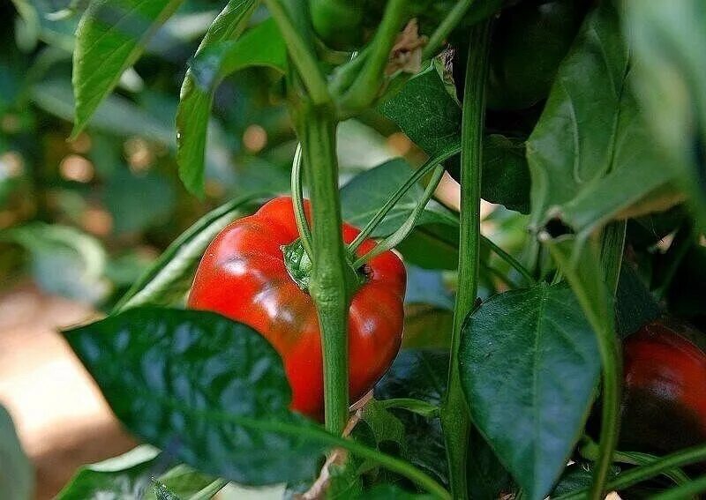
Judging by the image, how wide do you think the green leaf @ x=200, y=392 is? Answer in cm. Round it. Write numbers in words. five centimetres
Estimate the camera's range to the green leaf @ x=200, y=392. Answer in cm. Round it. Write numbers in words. forty-four centimetres
